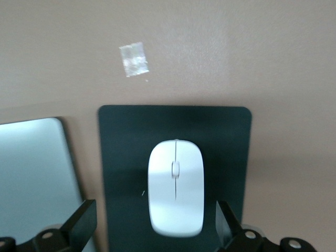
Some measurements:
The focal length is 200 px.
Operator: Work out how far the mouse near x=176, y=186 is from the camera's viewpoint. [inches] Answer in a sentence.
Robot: The camera is separated from the mouse near x=176, y=186 by 8.6 in.
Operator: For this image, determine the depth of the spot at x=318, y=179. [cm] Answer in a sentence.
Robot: The spot at x=318, y=179 sits 21.4 cm from the camera.
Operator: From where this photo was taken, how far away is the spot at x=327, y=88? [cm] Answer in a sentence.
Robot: Along the camera's viewing axis, the spot at x=327, y=88 is 19.3 cm out.
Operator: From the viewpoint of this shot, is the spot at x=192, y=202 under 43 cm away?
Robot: yes
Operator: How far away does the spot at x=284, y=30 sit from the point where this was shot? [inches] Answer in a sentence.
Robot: From the viewpoint of this photo, the spot at x=284, y=30 is 7.3 in away.
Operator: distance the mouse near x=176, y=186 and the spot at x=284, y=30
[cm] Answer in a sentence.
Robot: The Euclidean distance from the mouse near x=176, y=186 to the spot at x=284, y=30 measures 18.5 cm.
